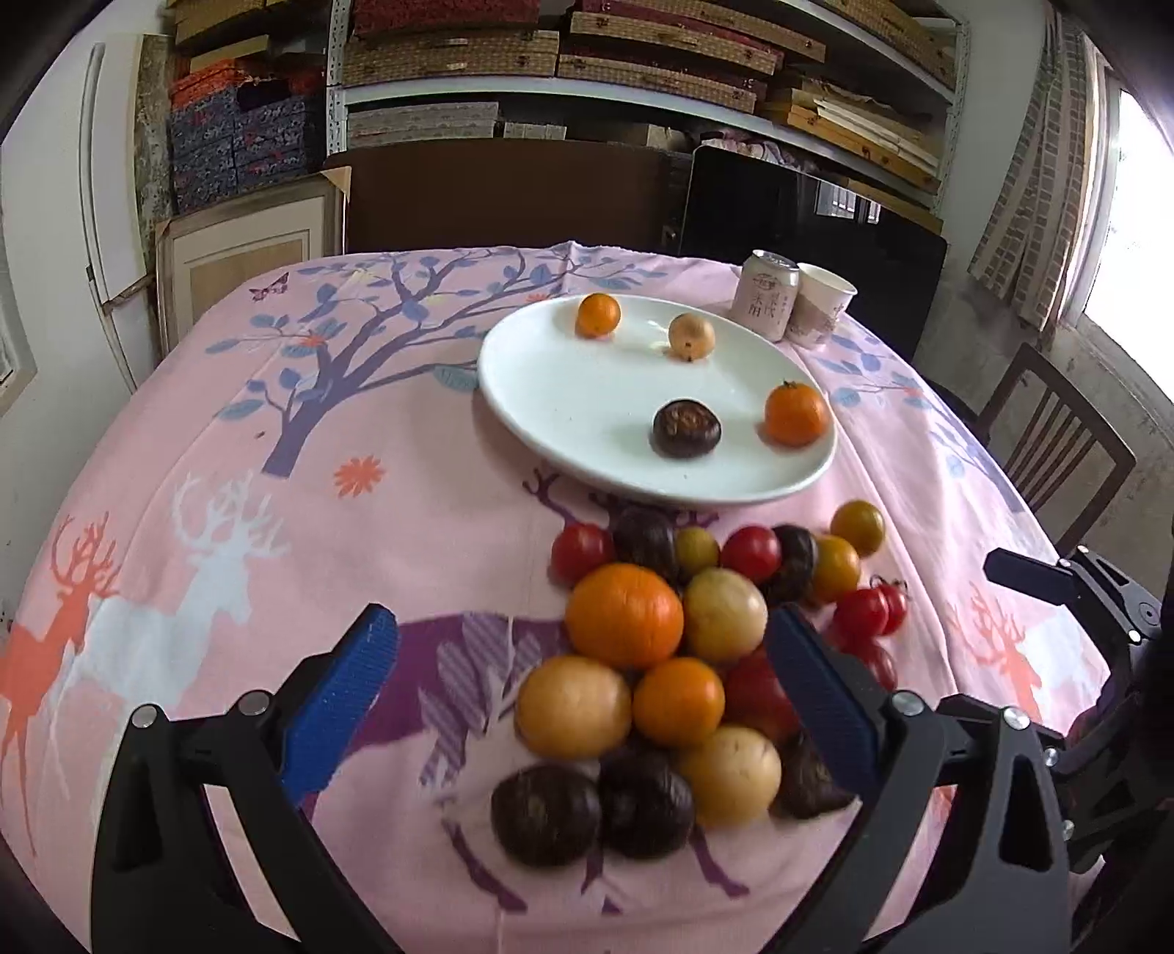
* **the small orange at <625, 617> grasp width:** 47 mm
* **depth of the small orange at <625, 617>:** 162 mm
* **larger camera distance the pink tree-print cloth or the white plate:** the white plate
